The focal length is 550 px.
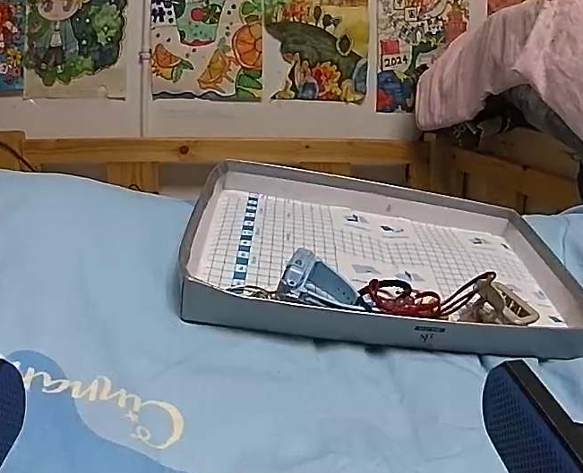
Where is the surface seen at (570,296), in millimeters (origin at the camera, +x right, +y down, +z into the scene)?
(264, 59, 473)

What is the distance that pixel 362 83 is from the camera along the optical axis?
1.30 meters

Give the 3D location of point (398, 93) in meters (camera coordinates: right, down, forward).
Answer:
(0.270, -0.353, 1.323)

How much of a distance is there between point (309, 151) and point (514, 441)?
1208 mm

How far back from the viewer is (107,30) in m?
1.16

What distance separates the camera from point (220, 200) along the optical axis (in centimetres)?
57.4

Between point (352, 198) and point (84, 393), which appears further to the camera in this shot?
point (352, 198)

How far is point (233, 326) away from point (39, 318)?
13.8cm

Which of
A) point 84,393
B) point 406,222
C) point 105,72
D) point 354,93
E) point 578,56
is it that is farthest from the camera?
point 354,93

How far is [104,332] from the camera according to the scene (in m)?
0.35

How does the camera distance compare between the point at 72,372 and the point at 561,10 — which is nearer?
the point at 72,372

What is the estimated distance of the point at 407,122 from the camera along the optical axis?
4.425ft

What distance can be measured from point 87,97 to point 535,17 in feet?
3.18

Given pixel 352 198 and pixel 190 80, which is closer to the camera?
pixel 352 198

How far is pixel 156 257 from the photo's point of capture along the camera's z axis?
0.44 m

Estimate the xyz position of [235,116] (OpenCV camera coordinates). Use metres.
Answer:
(-0.131, -0.281, 1.271)

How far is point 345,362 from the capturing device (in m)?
0.38

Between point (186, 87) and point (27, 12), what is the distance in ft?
1.41

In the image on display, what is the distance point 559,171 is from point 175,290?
77.5 cm

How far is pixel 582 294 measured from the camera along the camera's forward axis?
1.483 ft

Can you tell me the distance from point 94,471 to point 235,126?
1.10 m

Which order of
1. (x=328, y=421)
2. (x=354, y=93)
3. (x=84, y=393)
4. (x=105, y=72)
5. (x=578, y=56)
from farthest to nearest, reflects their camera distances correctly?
(x=354, y=93), (x=105, y=72), (x=578, y=56), (x=328, y=421), (x=84, y=393)

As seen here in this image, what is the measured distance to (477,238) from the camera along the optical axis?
602 millimetres
